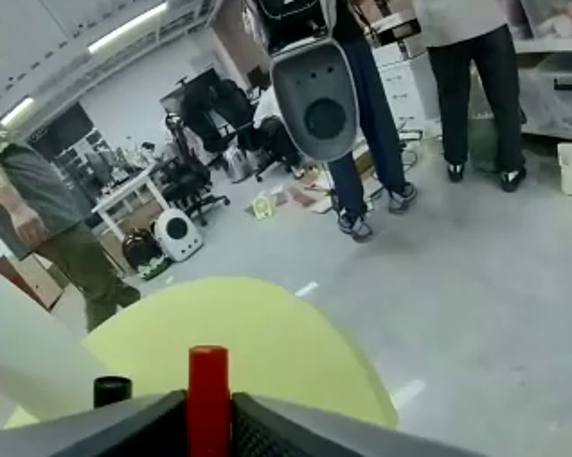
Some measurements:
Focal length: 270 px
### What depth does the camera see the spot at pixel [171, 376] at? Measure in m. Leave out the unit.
0.200

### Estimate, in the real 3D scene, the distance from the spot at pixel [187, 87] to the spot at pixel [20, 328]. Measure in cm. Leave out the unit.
510.2

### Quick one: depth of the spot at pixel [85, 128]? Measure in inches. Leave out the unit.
154.9

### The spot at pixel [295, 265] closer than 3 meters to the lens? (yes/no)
Yes

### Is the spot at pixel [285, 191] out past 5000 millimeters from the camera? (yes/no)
No

